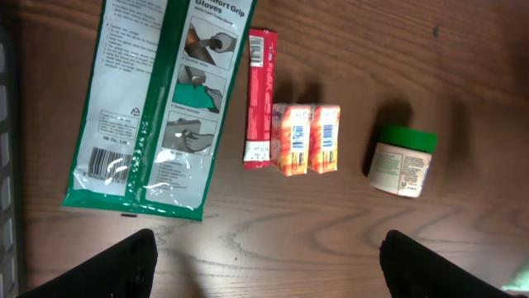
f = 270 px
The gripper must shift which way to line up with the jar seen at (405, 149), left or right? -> right
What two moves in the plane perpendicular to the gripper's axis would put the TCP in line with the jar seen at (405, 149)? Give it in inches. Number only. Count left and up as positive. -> -6.6, -2.7
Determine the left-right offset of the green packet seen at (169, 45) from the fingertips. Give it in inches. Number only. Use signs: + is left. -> +3.7
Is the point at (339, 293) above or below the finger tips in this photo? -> below
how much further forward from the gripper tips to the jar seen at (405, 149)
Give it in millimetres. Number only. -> 220
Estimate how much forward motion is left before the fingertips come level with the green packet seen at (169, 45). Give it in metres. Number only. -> 0.207
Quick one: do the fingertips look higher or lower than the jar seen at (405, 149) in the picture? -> lower
